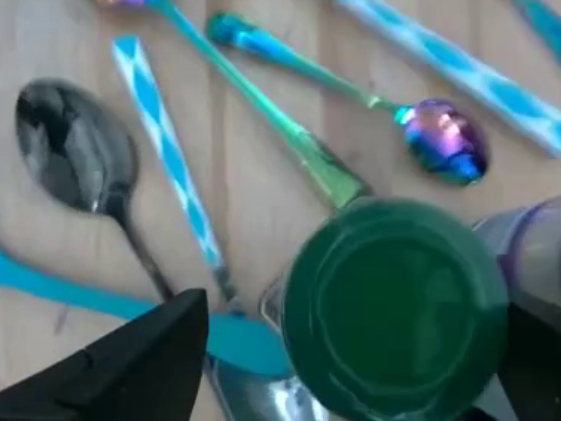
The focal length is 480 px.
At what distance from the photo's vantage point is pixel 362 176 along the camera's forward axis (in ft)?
0.67

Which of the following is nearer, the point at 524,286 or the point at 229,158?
the point at 524,286

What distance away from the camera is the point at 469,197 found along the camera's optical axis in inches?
8.01

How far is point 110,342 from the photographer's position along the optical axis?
0.255 feet

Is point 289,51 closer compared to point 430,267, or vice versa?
point 430,267

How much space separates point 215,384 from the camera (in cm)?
18.4

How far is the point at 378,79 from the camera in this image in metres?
0.21

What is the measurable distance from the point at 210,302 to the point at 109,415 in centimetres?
13.0

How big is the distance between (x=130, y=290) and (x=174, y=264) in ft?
0.07

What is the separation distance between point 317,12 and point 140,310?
5.76 inches

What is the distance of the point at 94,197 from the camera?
192 mm

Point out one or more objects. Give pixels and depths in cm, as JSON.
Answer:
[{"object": "spice jar", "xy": [390, 310], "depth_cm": 8.9}]

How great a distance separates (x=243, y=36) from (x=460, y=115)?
96 mm

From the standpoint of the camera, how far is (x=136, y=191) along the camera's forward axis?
0.20 meters

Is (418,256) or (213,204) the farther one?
(213,204)

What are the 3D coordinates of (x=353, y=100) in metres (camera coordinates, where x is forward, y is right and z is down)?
(0.207, 0.032, -0.047)

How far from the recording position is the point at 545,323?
0.08 metres

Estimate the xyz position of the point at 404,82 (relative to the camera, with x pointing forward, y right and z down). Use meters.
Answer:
(0.209, 0.054, -0.056)
